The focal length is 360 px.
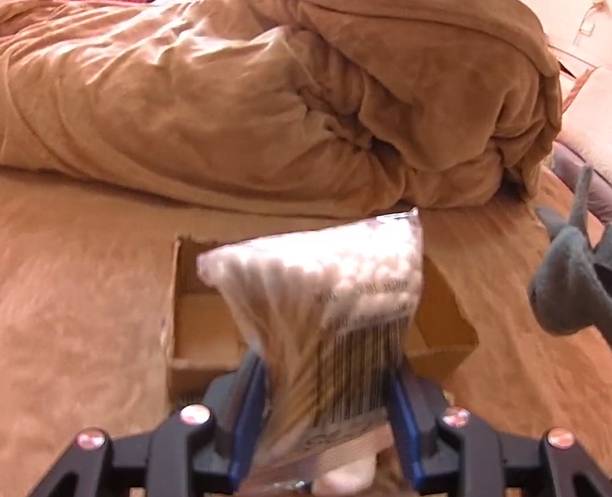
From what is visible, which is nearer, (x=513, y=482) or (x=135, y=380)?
(x=513, y=482)

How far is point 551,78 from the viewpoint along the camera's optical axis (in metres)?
0.356

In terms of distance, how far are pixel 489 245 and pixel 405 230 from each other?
0.511m

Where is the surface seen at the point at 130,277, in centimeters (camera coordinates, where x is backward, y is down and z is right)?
(-32.8, 2.8, -17.6)

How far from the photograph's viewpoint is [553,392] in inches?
12.98

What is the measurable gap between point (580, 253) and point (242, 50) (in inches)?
16.19

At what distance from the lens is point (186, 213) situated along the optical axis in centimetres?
42.2

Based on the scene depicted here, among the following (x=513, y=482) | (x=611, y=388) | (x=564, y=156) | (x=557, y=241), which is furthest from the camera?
(x=564, y=156)

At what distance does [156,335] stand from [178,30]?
1.572 ft

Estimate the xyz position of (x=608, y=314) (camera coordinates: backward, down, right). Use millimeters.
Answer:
(-118, 29, 138)

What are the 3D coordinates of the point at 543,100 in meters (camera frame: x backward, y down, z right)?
(-0.415, -0.227, 0.351)

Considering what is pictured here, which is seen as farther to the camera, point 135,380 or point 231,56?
point 231,56

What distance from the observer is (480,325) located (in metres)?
0.389

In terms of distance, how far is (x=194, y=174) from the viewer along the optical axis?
42.0cm

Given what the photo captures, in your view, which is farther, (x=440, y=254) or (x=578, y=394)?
(x=440, y=254)

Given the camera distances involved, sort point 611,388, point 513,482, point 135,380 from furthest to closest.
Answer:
point 611,388 > point 135,380 > point 513,482

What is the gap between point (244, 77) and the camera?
375 mm

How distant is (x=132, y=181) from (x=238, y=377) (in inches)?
15.65

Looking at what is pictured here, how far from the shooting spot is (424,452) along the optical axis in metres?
0.066

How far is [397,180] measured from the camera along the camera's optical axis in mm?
502

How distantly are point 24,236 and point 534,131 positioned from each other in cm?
73.9

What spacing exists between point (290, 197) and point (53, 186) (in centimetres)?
33.7

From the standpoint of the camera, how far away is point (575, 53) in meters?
1.253
